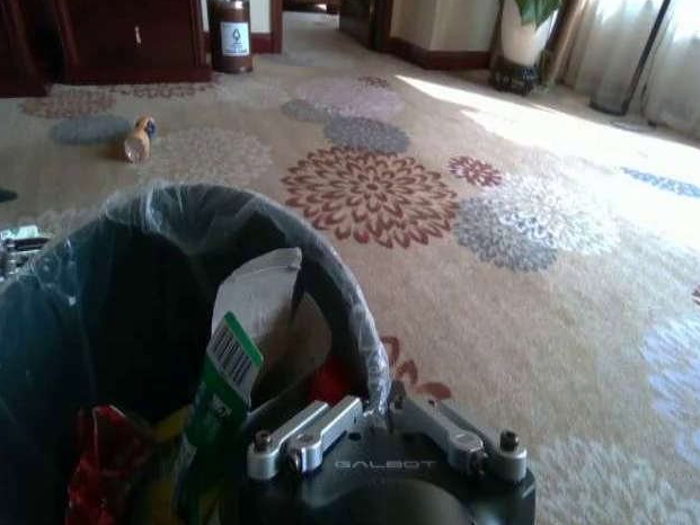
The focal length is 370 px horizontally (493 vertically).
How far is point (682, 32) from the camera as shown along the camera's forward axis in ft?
6.79

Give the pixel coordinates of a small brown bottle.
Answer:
[136,142]

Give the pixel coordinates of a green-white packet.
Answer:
(230,373)

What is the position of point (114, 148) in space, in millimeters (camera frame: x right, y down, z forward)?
(-773, -281, 1216)

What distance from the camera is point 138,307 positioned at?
0.23 m

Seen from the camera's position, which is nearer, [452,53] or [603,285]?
[603,285]

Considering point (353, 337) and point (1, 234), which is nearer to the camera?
point (353, 337)

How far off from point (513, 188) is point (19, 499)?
139.0 centimetres

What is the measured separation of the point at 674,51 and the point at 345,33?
233.1 cm

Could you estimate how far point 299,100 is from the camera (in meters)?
1.78

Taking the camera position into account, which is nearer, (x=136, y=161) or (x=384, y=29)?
(x=136, y=161)

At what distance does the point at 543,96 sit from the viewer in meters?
2.40

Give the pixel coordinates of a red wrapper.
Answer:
(100,461)

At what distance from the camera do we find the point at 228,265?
225 mm

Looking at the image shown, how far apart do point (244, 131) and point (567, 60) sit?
245.6 cm

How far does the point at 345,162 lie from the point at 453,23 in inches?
70.99

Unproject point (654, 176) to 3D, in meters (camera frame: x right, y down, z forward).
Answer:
(1.303, -0.276, 1.553)

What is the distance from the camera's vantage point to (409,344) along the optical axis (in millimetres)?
733

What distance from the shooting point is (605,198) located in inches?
52.59

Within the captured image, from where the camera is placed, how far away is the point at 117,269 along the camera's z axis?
22.0 centimetres
